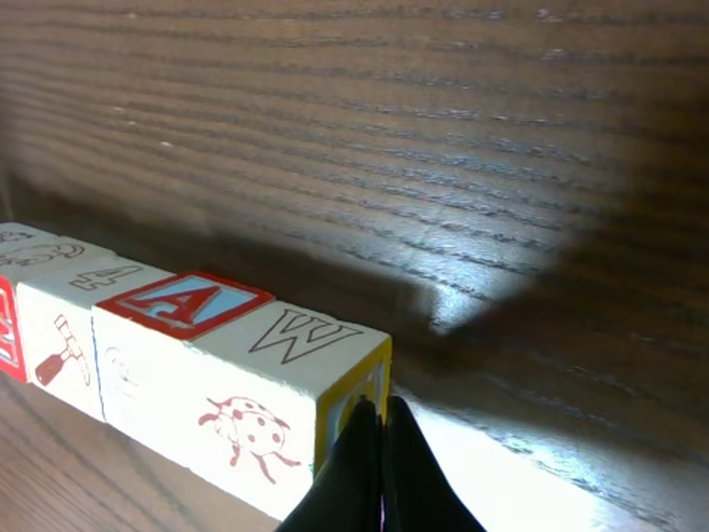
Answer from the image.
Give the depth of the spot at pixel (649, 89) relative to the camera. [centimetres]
Roughly 6.9 cm

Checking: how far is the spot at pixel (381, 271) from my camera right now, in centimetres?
Roughly 10.0 cm

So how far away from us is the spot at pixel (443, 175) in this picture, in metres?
Roughly 0.088 m

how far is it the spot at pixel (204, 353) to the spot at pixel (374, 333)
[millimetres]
Roughly 34 mm

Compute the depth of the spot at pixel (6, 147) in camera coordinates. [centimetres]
Roughly 16.1 cm

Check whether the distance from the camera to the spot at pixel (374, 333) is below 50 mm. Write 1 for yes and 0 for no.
0

